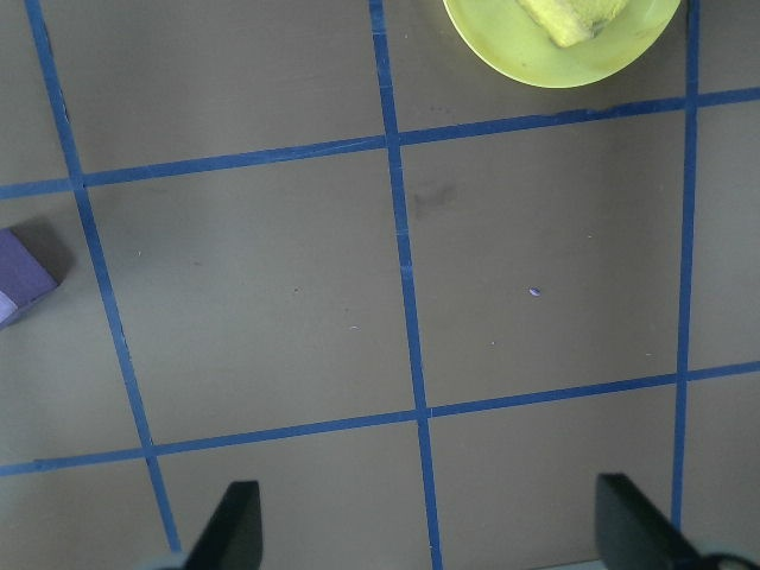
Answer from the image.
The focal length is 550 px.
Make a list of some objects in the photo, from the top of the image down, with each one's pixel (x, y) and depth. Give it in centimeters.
yellow plate: [502, 33], 40.7 cm
purple block: [24, 282], 41.6 cm

